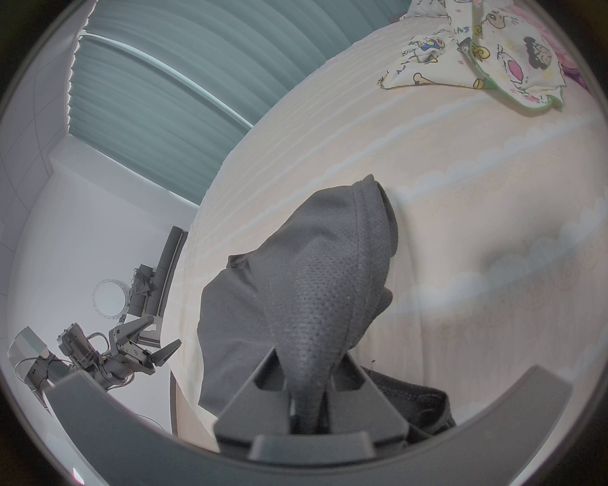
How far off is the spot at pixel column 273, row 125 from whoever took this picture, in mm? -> 528 mm
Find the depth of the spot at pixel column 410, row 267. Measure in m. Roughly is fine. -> 0.09 m
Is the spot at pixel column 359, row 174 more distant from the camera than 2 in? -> Yes
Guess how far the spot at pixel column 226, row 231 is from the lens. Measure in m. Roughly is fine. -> 0.36 m
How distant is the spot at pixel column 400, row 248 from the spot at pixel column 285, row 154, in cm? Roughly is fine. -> 29 cm
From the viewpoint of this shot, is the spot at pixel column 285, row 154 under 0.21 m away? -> No
